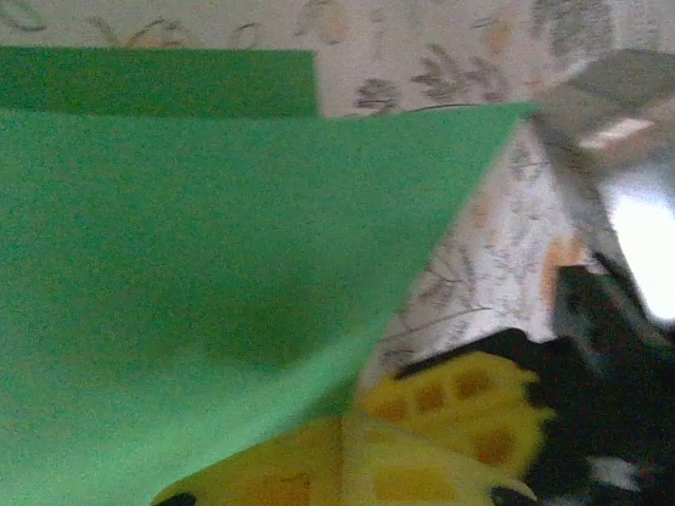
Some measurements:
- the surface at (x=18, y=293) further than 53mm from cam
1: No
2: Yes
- 2: Yes
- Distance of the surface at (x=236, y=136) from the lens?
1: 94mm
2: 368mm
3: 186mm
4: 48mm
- 1: 94mm
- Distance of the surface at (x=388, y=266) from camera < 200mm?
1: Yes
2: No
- 1: Yes
